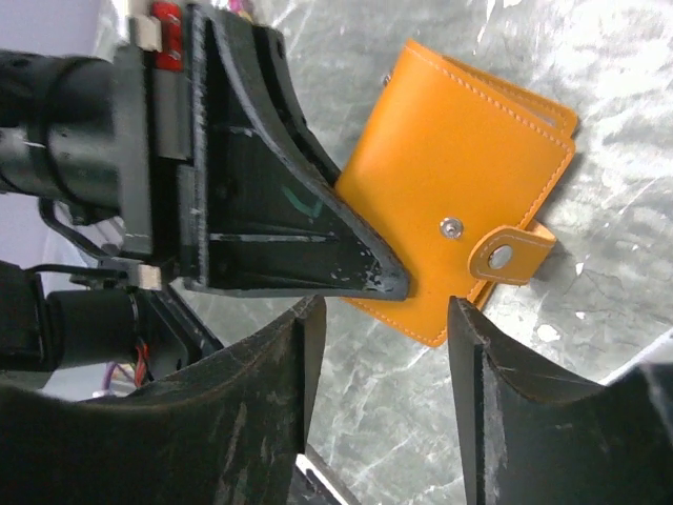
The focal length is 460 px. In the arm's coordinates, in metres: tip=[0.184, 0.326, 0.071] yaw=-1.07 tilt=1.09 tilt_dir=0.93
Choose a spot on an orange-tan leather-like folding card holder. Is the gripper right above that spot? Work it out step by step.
Orange-tan leather-like folding card holder: pixel (465, 149)
Spot straight below the gripper: (484, 301)
Error right in the image ≈ 0.012 m (as if seen from straight overhead; perspective puts the point's pixel left of the landing spot)
Error up in the image ≈ 0.057 m
Image right, in the arm's axes = (cos(yaw), sin(yaw)) = (cos(-1.07), sin(-1.07)) = (0.480, -0.877)
Image up, in the arm's axes = (-sin(yaw), cos(yaw)) = (0.877, 0.480)
Move = error right × image right + error up × image up = 0.012 × (0.480, -0.877) + 0.057 × (0.877, 0.480) = (0.056, 0.017) m
Target = tip + move = (0.184, 0.326) + (0.056, 0.017) = (0.240, 0.343) m
Length of the move = √(0.056² + 0.017²) = 0.059 m
Lined up (within 0.02 m)? 0.059 ≥ 0.02, so no
